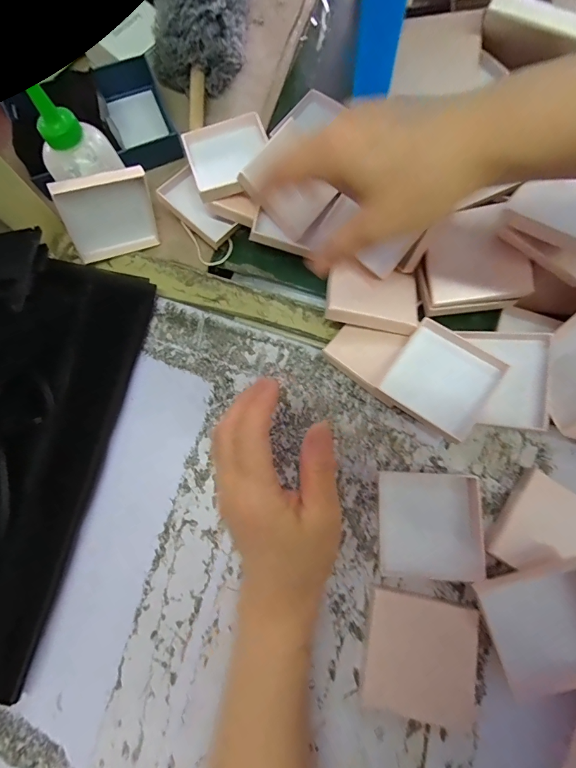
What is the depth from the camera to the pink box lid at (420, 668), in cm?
26.4
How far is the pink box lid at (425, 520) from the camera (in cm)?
28.8
